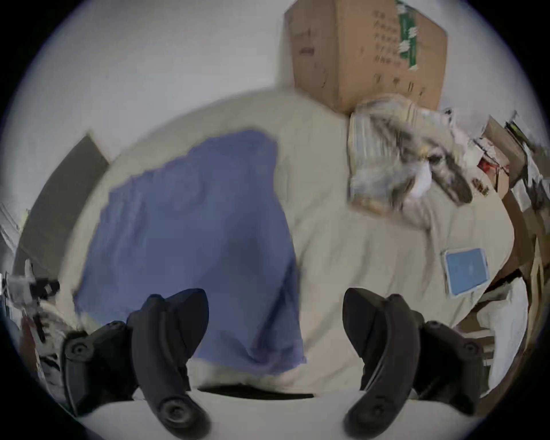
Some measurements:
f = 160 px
distance from camera to the point at 377,146 (mm): 275
camera depth of the point at 171,283 (mm): 206
the point at 220,296 vs the point at 285,344 farther: point at 220,296
